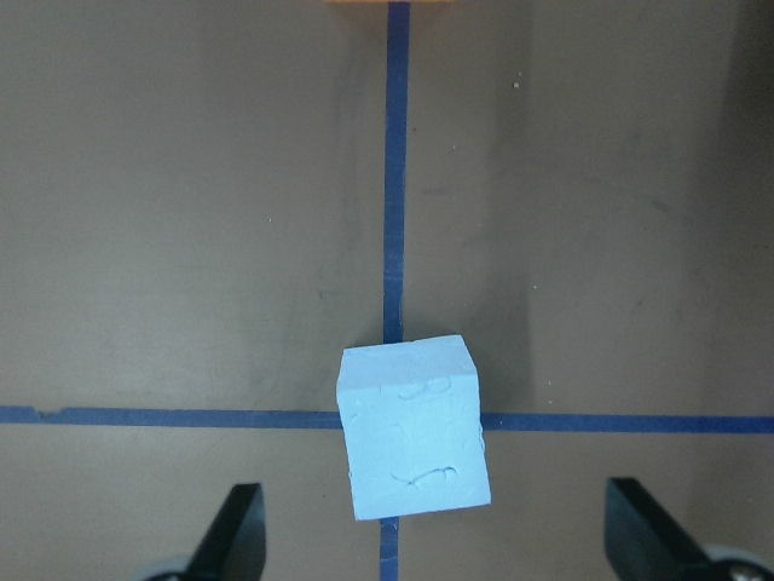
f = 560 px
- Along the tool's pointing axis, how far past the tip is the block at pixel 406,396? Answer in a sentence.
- Only counting the approach direction, the block at pixel 406,396 is forward of the fingertip plane by 7.2 cm.
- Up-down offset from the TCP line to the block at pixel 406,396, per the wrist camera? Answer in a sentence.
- In the gripper frame, the vertical correction needed to align with the block at pixel 406,396 is 0.6 cm up.
